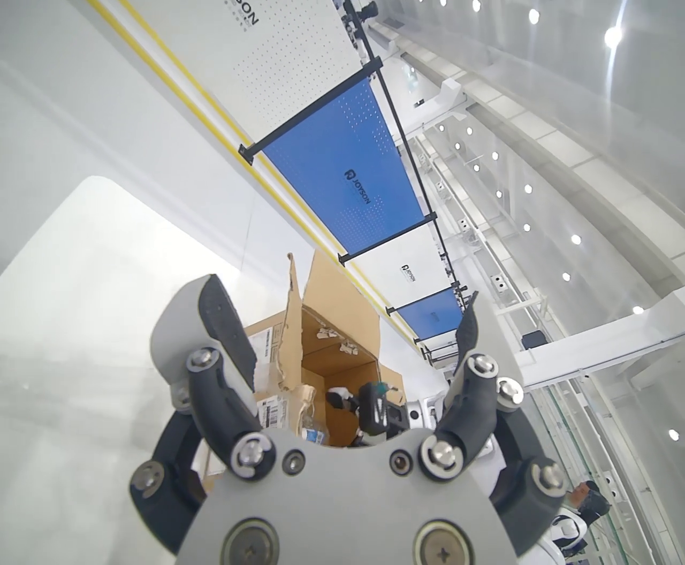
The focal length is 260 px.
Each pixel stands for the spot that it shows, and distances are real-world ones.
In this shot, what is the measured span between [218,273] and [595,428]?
9.93 metres

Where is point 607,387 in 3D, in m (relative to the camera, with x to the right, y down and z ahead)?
(6.972, 2.858, 6.365)

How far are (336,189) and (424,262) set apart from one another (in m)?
1.50

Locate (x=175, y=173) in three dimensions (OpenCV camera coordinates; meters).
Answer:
(-0.893, -0.559, 1.269)

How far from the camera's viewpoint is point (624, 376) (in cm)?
626.6

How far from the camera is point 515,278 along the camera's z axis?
26.953ft

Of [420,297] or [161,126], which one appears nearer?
[161,126]

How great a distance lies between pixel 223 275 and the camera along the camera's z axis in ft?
1.67

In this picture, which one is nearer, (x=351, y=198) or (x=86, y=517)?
(x=86, y=517)

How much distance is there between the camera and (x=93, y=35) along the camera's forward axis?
3.473ft

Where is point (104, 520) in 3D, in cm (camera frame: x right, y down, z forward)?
(-24.6, 23.9, 22.5)

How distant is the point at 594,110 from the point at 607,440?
8935 millimetres

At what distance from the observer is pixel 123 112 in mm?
1103

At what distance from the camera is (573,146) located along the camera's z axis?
7.08 metres

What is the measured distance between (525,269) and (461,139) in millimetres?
5973

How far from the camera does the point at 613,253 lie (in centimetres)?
620.1

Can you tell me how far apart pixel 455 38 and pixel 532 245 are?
8096mm

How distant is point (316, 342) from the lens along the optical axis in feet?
1.74

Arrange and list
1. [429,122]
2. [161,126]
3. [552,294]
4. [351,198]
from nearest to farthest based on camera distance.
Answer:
[161,126] < [351,198] < [552,294] < [429,122]

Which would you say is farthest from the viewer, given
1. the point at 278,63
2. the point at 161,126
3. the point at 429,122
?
the point at 429,122

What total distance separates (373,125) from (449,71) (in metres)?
11.68

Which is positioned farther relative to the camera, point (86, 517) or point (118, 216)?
point (118, 216)

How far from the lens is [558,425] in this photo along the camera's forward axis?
687.1cm
